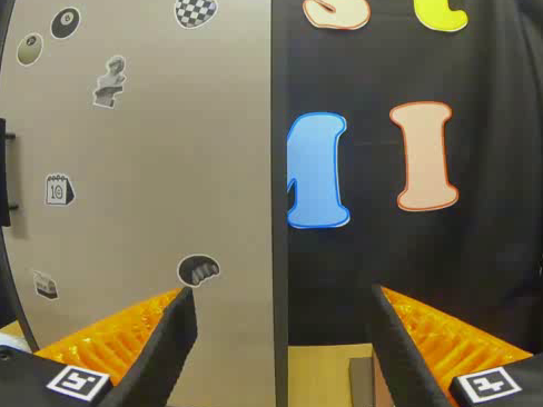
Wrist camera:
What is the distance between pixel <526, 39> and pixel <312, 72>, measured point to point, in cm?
55.0 cm.
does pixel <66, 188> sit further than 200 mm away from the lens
Yes.
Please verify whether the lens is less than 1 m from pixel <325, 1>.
Yes.
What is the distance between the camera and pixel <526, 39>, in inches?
21.9 in.
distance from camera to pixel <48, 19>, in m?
0.327 m.
